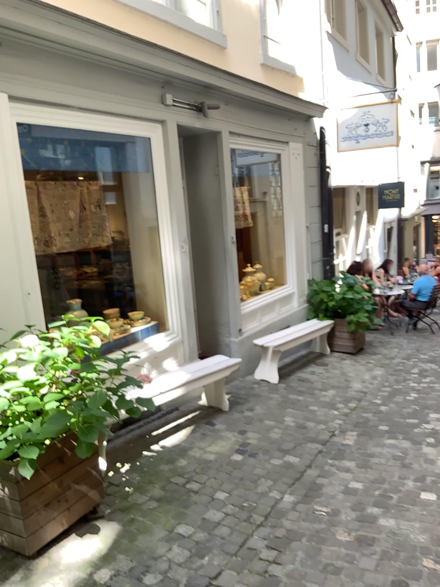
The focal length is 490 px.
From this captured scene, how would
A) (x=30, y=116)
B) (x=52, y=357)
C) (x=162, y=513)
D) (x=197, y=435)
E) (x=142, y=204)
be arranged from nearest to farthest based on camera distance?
(x=52, y=357)
(x=162, y=513)
(x=30, y=116)
(x=197, y=435)
(x=142, y=204)

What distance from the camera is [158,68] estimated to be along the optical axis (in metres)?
4.03

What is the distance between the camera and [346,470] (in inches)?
132

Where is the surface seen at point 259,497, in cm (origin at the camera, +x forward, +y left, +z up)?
(301, -23, -126)

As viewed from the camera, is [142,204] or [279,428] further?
[142,204]

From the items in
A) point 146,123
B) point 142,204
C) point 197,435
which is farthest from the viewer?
point 142,204

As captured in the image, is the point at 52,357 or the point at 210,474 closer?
the point at 52,357

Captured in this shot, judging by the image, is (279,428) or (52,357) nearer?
(52,357)

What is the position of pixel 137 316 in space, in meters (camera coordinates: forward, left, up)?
(4.78, 0.81, -0.24)

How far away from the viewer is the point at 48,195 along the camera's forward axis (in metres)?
3.93

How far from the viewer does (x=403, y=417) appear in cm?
433

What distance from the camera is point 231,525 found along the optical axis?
271 cm

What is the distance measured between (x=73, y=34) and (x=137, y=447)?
2942mm

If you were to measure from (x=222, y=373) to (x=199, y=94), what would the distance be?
2.67 m

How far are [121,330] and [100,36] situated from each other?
7.49ft

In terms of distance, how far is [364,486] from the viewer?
10.2ft

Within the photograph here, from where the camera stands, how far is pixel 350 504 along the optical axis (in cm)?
290

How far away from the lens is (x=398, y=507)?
112 inches

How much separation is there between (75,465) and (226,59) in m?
4.01

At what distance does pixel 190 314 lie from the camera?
478 centimetres

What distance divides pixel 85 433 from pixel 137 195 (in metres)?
2.90

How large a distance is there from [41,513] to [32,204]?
89.3 inches

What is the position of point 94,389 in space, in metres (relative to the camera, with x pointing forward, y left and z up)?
(2.48, 0.64, -0.49)
